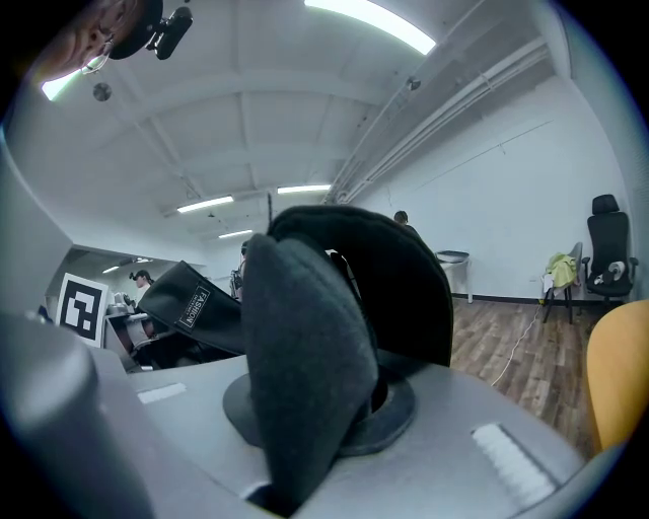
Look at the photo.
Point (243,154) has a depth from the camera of 8.7 ft.
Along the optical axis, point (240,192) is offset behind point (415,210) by 3.3 ft.
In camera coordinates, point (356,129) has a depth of 8.8 ft.
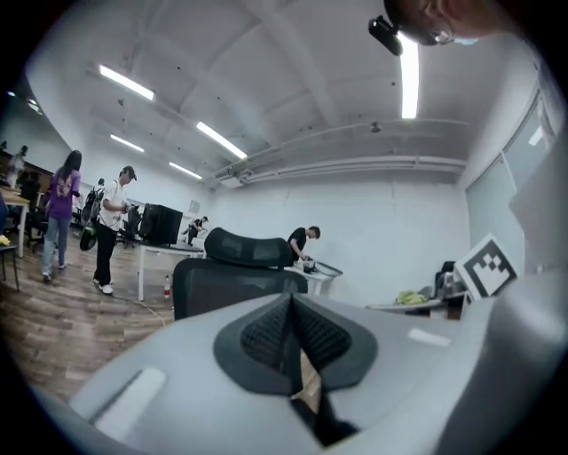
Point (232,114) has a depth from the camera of 8.0 ft.
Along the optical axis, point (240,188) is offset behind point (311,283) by 7.1 ft.
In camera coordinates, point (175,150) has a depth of 11.3 ft.
